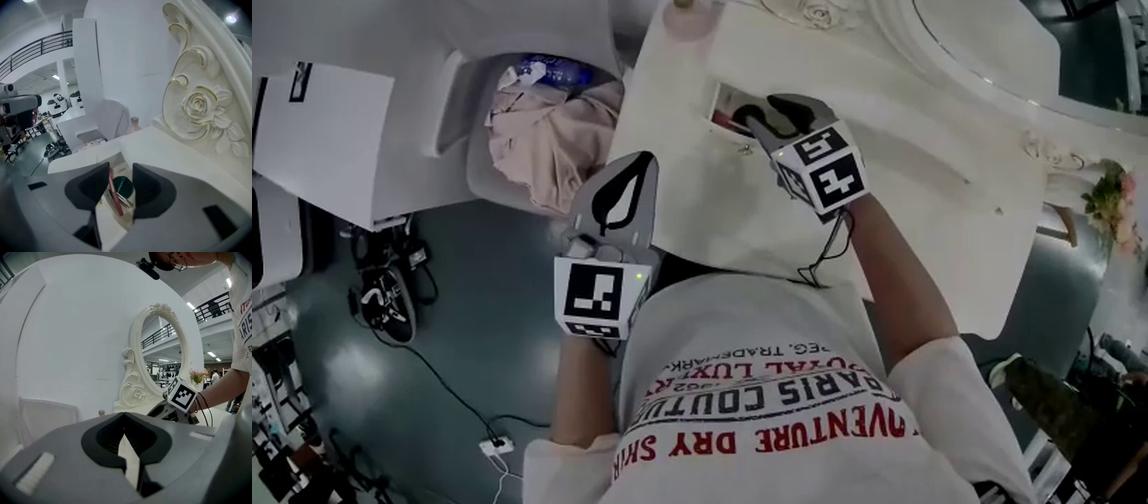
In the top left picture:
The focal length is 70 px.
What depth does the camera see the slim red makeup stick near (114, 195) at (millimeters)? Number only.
123
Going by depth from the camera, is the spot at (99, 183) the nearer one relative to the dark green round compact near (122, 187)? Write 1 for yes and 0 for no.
1
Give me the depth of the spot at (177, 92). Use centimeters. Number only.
13.6
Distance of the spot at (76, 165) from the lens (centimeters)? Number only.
21.6
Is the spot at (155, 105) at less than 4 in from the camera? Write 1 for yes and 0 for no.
0
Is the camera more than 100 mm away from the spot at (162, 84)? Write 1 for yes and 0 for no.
1
